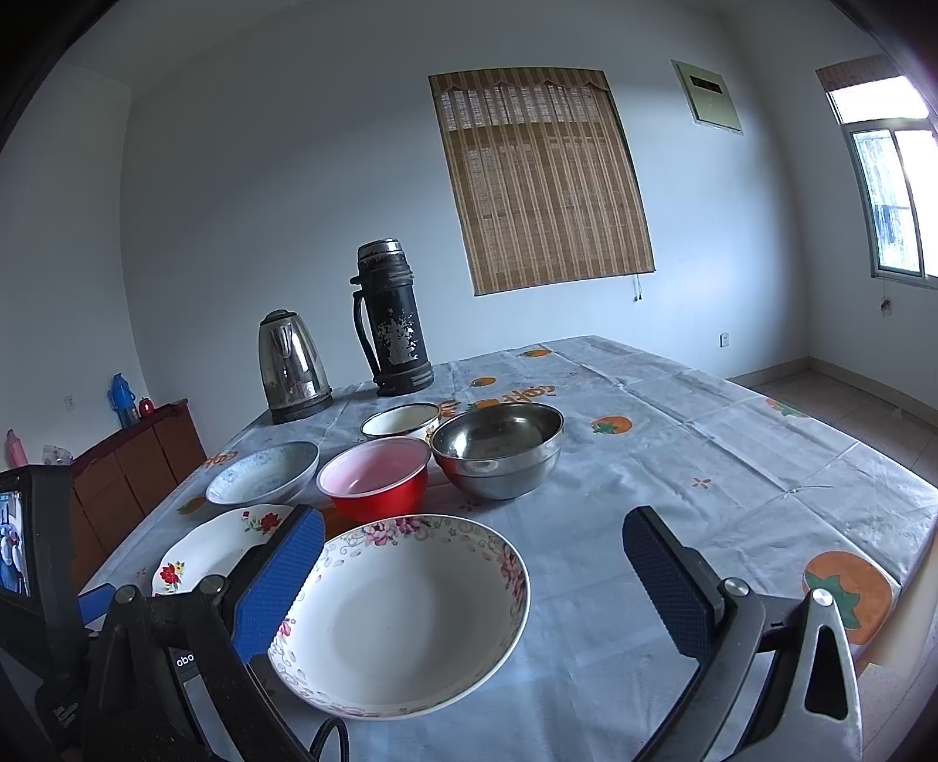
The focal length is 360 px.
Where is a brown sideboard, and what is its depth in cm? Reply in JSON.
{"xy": [167, 456], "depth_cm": 171.0}
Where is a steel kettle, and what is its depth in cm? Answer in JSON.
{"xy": [298, 390], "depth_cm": 74.6}
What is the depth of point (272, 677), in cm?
15.8
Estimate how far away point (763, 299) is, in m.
2.078
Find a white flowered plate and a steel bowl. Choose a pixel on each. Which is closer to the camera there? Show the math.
White flowered plate: pixel (408, 609), depth: about 21.5 cm
Steel bowl: pixel (480, 461), depth: about 28.6 cm
Compare the depths: 21.5 < 28.6
Closer to the camera: white flowered plate
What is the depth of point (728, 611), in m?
0.055
